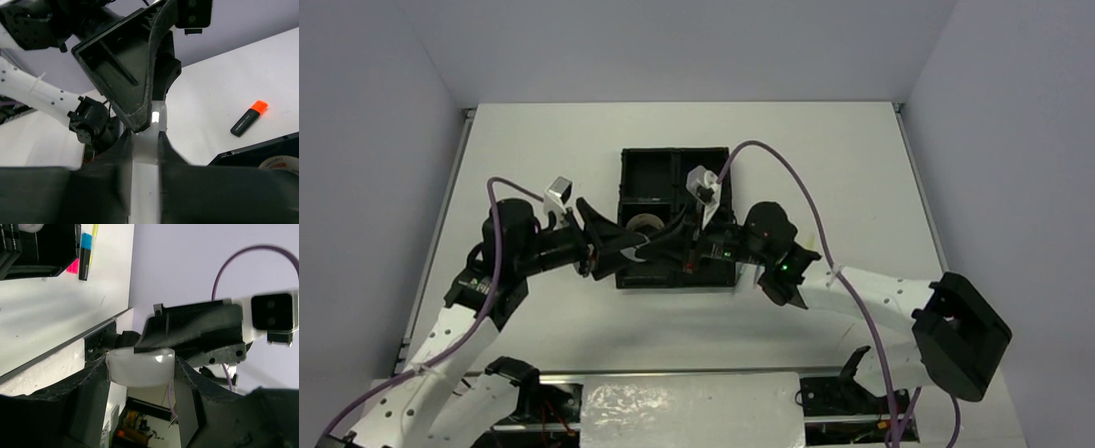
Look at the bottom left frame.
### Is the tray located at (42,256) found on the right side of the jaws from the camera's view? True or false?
False.

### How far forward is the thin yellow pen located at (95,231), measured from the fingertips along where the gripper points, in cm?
41.8 centimetres.

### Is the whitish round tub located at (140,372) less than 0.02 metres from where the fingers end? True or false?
False.

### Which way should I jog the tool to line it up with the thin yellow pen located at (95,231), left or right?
Left.

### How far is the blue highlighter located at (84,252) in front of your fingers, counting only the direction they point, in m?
0.339 metres.

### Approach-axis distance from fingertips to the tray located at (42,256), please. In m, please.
0.225 metres.

